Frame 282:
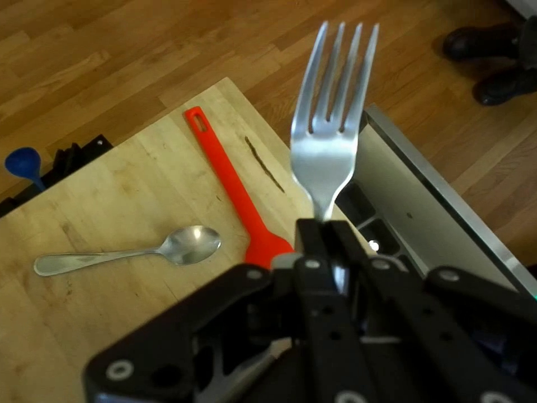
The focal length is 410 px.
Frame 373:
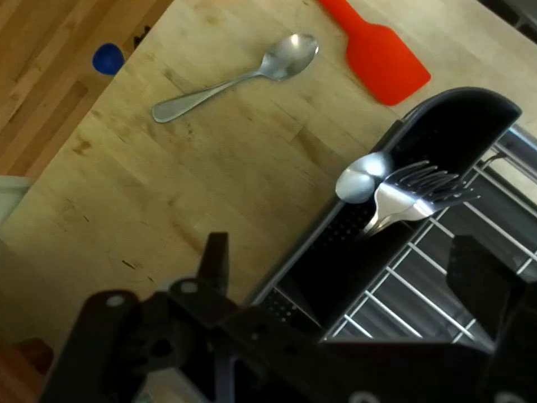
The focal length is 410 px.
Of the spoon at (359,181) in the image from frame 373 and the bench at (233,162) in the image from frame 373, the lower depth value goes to the spoon.
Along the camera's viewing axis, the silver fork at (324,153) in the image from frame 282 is 6.9 in out.
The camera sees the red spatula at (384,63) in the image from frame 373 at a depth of 16.8 in.
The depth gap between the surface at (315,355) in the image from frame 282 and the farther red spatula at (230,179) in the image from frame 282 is 15.3 in.
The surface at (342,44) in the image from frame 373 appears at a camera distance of 17.3 in.
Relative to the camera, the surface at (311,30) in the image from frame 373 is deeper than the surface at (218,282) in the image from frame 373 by 12.5 in.
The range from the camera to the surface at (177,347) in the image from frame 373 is 4.5 in.
